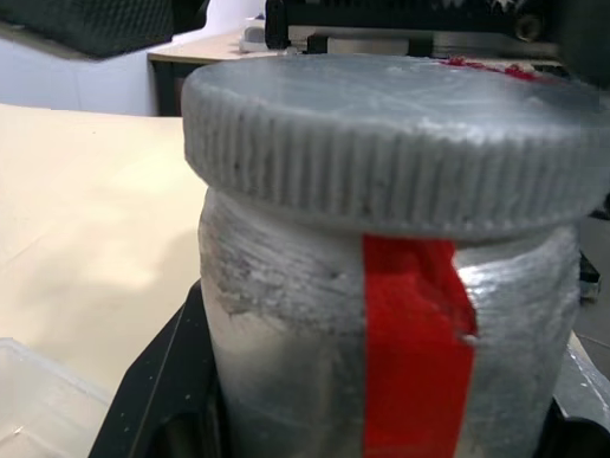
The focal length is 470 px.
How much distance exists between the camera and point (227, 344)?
2.36 inches

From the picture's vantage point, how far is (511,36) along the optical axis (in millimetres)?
97

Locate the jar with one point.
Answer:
[387,349]

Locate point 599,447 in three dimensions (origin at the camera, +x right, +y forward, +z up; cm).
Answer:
(3.7, 5.7, -2.8)

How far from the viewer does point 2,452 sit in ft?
0.68

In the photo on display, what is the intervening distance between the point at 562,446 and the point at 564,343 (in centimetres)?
1.4

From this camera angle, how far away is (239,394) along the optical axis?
0.06m

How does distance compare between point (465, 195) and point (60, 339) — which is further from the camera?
point (60, 339)

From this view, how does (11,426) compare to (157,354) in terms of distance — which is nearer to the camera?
(157,354)

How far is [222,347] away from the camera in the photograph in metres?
0.06

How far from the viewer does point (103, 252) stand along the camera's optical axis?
368 mm

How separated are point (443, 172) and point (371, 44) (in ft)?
0.24

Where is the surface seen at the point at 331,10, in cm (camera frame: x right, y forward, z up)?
(0.6, 11.1, 5.2)

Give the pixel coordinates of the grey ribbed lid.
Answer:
(404, 137)

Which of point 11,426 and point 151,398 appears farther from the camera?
point 11,426

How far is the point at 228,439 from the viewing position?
65mm

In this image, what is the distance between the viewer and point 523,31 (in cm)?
9.5

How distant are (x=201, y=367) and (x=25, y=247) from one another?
368 mm
